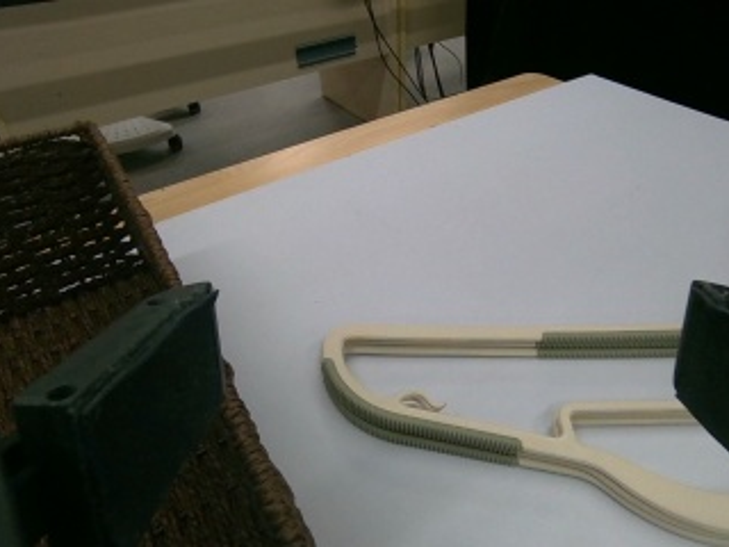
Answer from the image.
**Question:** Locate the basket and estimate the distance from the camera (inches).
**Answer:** column 26, row 249, 13.5 inches

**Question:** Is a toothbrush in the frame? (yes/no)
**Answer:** no

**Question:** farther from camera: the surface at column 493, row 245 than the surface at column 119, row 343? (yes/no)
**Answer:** yes

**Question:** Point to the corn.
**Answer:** The camera can't see the corn from here.

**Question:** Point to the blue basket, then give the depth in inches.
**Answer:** This image doesn't seem to have a blue basket in it.

